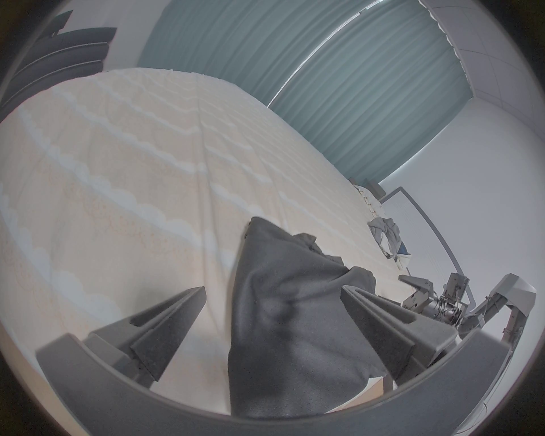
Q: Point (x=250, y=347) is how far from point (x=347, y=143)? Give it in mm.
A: 1841 millimeters
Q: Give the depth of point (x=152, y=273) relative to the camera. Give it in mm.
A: 77 millimeters
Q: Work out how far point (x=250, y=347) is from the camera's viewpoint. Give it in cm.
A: 7.9 centimeters
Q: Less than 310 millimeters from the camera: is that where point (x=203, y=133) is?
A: Yep
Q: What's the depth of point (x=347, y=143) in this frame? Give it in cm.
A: 142.7 centimeters
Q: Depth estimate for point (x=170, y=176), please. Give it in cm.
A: 12.5 centimeters
